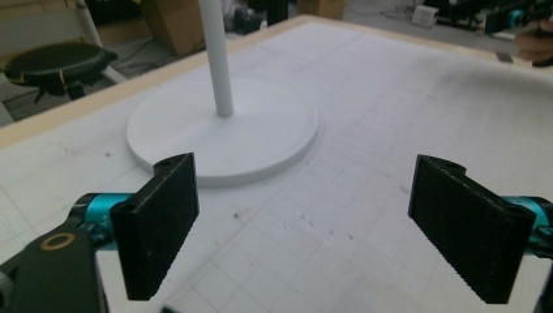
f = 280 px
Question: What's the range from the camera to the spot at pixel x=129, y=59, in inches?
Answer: 81.9 in

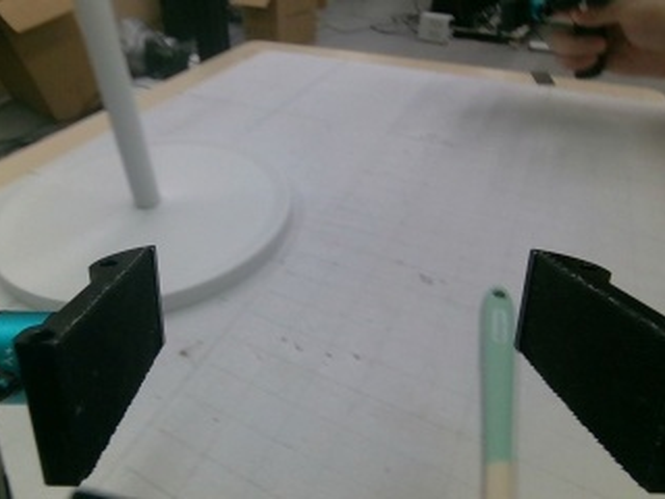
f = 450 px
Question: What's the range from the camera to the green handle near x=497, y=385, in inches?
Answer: 8.7 in

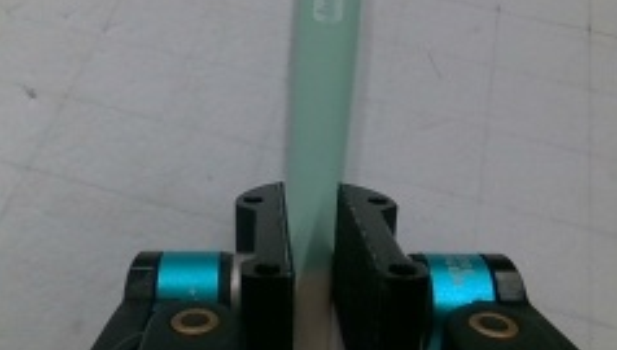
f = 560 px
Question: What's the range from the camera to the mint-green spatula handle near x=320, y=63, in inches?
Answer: 5.2 in

